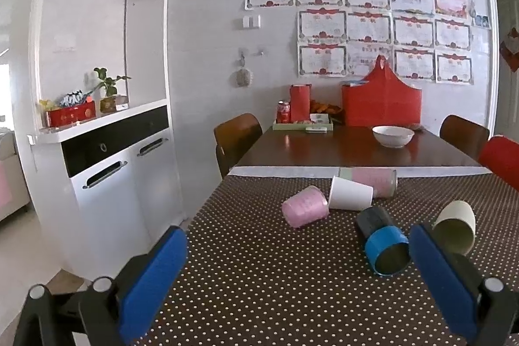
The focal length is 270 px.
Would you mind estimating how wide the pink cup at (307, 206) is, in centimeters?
8.7 centimeters
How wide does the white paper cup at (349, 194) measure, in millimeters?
58 millimeters
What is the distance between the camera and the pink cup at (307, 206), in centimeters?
49.8 centimeters
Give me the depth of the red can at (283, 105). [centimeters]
139.4 centimeters
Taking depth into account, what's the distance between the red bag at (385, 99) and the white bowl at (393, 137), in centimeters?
41.3 centimeters
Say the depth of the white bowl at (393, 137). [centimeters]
97.4 centimeters
